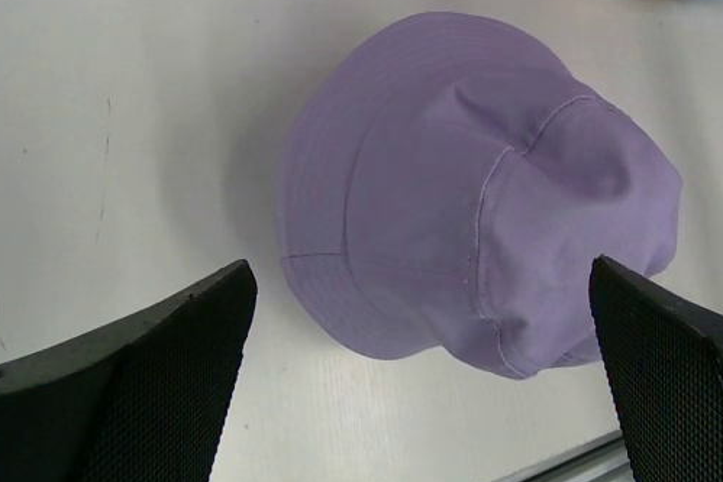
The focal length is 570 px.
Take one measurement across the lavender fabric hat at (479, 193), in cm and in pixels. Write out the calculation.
True span ≈ 20.1 cm
Edges: (363, 353), (568, 73)
Apparent span = √((568 − 363)² + (353 − 73)²) = 347 px
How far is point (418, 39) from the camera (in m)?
0.34
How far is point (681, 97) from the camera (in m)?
0.70
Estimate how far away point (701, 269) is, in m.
0.66
